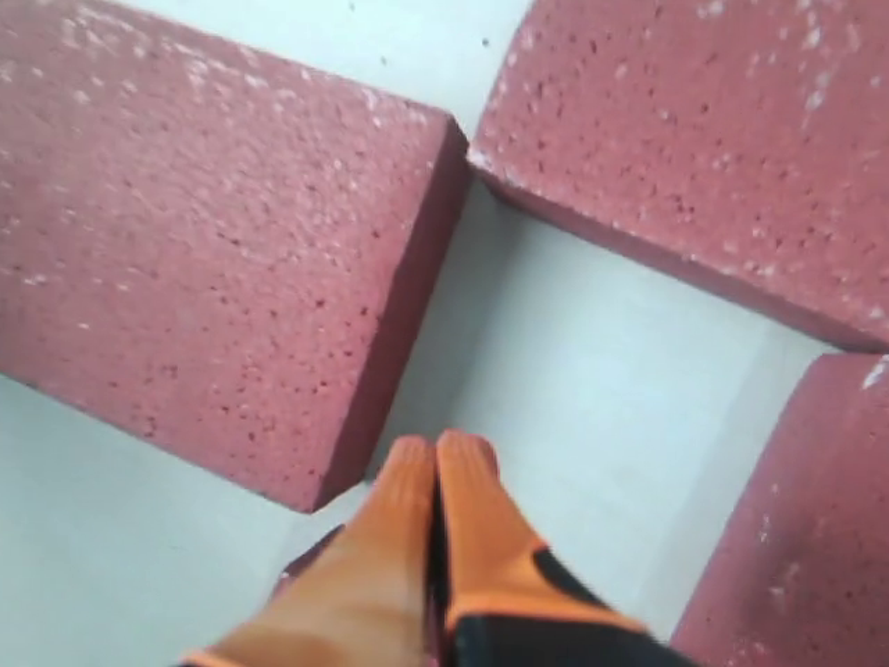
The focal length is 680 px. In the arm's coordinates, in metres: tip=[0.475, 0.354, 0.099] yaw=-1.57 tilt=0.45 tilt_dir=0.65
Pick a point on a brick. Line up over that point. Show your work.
Brick: pixel (229, 216)
Where the gripper would land: (528, 400)
Gap right in the picture ≈ -0.081 m
Gap up in the picture ≈ 0.056 m
Picture right, in the arm's axes = (cos(yaw), sin(yaw)) = (cos(-1.57), sin(-1.57)) = (0.001, -1.000)
Picture up, in the arm's axes = (-sin(yaw), cos(yaw)) = (1.000, 0.001)
Move = gap right × picture right + gap up × picture up = -0.081 × (0.001, -1.000) + 0.056 × (1.000, 0.001) = (0.056, 0.081) m
Goal = tip + move = (0.475, 0.354) + (0.056, 0.081) = (0.531, 0.435) m
Distance to move = √(0.056² + 0.081²) = 0.098 m
Lined up to begin with (within 0.02 m)? 0.098 ≥ 0.02, so no
